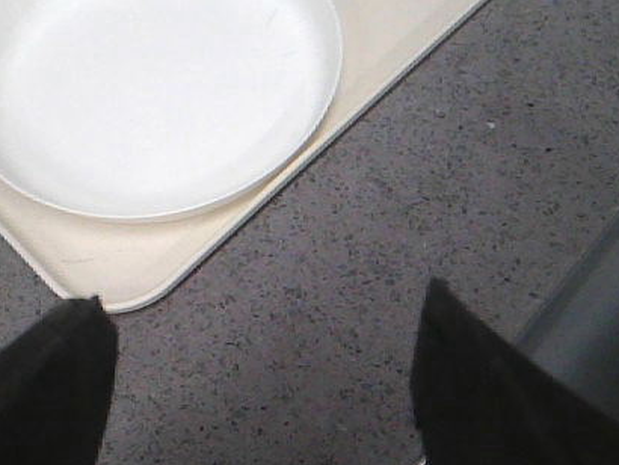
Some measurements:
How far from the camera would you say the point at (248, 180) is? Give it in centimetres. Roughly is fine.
32 centimetres
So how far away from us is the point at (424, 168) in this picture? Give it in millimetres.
337 millimetres
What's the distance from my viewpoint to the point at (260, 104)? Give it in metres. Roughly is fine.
0.35 metres
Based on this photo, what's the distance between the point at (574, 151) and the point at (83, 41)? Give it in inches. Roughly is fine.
10 inches
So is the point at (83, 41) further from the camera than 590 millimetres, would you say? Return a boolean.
false
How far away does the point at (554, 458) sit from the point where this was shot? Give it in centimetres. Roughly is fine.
8 centimetres
